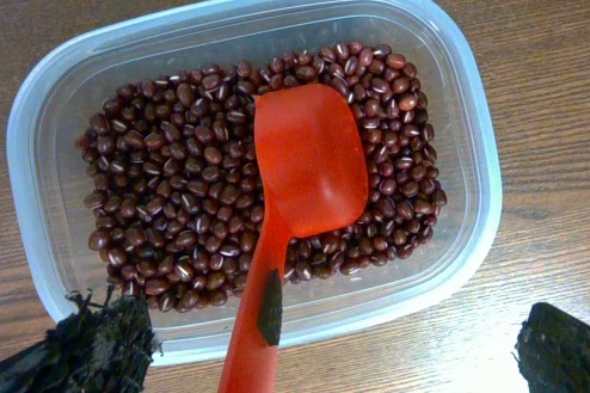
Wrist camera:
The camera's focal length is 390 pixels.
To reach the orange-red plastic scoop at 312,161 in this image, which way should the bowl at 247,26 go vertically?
Down
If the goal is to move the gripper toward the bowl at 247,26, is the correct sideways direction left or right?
Left
